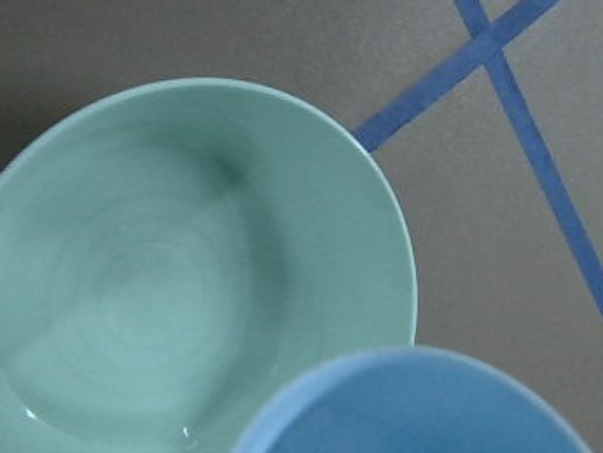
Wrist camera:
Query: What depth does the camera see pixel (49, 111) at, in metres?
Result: 0.215 metres or so.
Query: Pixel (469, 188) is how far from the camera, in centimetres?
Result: I'd say 28.3 centimetres.
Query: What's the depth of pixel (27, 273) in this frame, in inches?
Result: I'd say 8.4 inches.
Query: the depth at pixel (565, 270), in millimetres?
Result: Somewhere near 309 millimetres.
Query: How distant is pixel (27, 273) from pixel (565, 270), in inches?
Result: 7.8 inches or so.
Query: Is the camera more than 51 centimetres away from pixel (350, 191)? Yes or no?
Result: no
